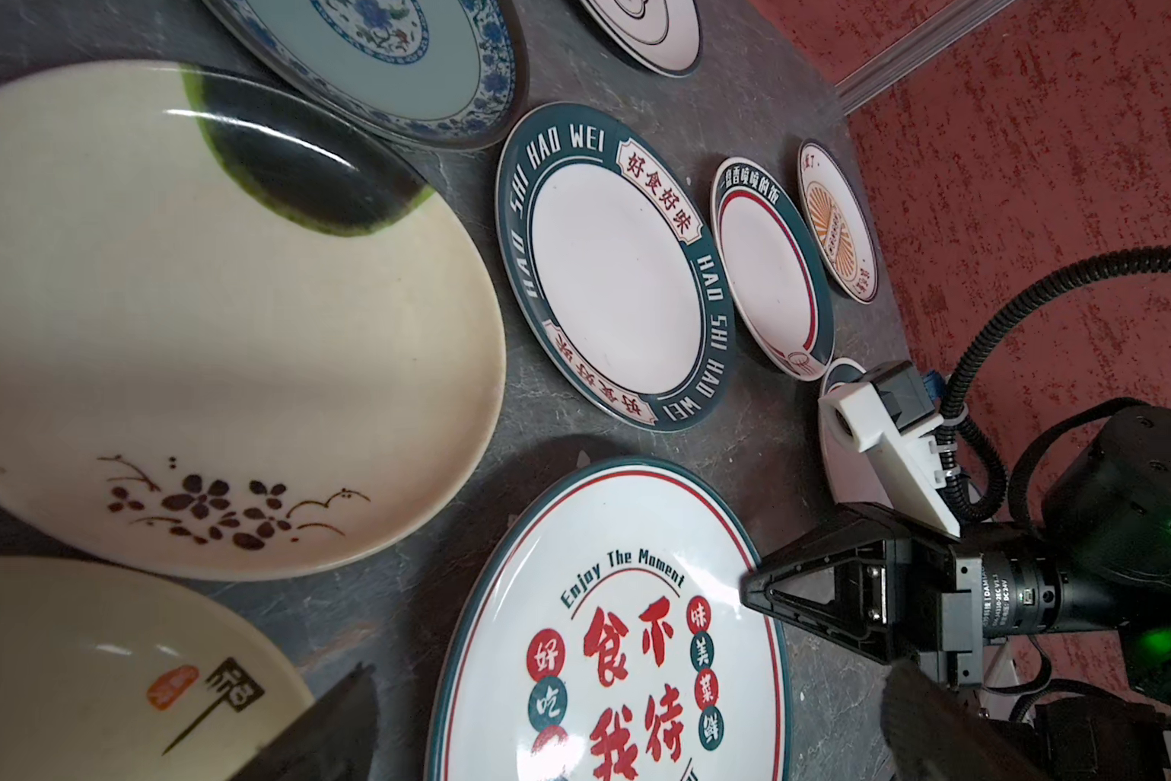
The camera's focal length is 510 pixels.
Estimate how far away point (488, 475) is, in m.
0.215
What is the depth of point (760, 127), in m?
0.524
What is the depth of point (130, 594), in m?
0.123
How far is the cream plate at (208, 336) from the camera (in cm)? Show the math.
True span ≈ 14.3 cm
Edges: (205, 71), (205, 577)
Apparent span = 577 - 71 = 506 px
Depth = focal length * true span / apparent span = 510 * 14.3 / 506 = 14.4 cm
